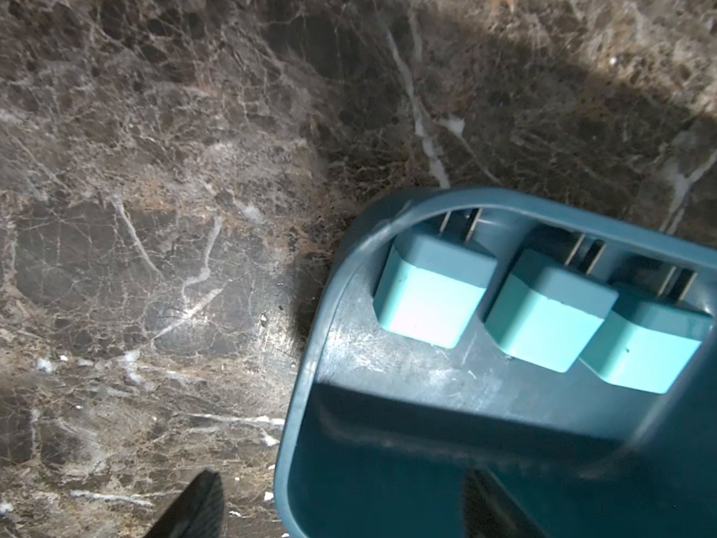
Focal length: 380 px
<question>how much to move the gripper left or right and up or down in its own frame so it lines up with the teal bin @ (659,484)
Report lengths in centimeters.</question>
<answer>The gripper should go 18.9 centimeters to the right and 11.3 centimeters down.</answer>
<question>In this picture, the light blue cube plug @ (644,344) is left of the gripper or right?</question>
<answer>The answer is right.</answer>
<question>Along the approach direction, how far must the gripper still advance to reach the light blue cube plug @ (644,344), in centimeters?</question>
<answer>Still 7.8 centimeters.</answer>
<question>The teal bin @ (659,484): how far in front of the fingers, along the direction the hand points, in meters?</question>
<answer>0.082 meters or so.</answer>
